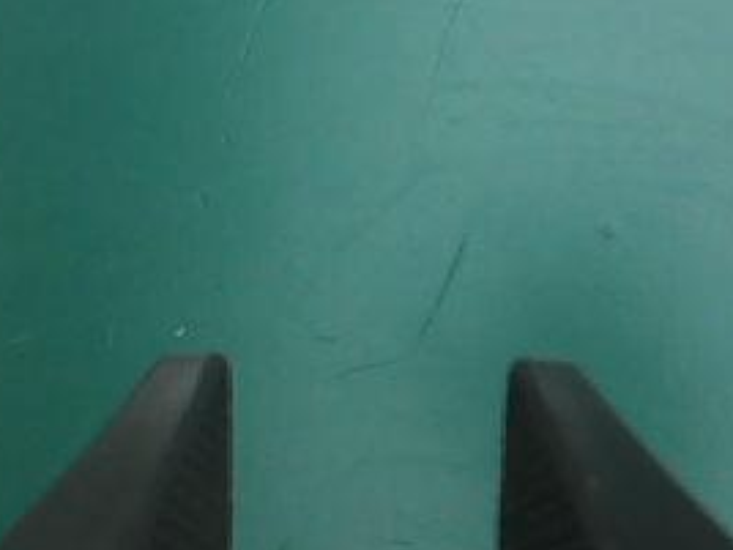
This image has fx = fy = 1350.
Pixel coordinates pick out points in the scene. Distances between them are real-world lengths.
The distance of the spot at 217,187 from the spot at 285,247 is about 0.023 m.
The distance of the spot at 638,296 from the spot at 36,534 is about 0.251 m.
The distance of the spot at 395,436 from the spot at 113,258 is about 0.084 m.
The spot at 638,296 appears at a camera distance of 0.326 m.
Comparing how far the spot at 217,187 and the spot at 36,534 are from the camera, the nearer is the spot at 36,534.
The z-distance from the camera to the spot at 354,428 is 0.337 m.
